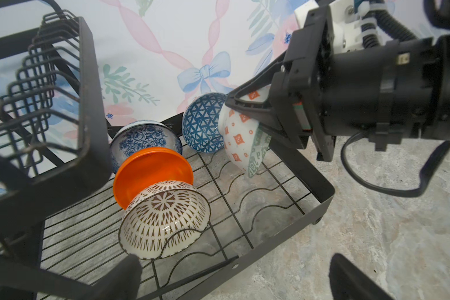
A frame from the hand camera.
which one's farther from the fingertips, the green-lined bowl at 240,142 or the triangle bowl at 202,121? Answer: the triangle bowl
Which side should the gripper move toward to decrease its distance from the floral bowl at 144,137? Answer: left
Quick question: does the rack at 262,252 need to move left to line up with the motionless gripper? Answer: yes
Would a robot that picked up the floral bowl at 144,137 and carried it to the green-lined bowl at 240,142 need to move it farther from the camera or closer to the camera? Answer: closer
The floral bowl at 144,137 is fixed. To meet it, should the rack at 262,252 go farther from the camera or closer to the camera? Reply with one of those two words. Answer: farther
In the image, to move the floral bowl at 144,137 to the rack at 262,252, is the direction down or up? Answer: down
